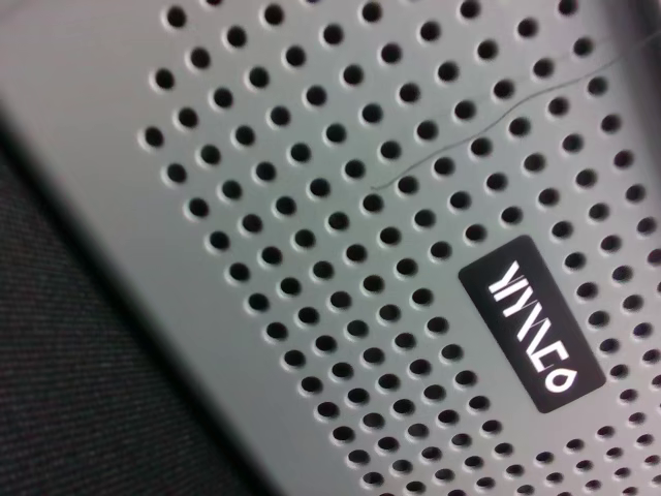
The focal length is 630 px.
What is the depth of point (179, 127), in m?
0.15
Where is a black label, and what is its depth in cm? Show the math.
Pixel: (512, 289)
Opposite edges: (500, 345), (567, 307)
Apparent span = √((567 - 500)² + (345 - 307)²) = 77 px
Actual span ≈ 2.0 cm
Depth = focal length × actual span / apparent span = 630 × 2.0 / 77 = 16.4 cm
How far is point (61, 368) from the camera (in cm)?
13.9
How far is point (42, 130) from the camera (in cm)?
14.6
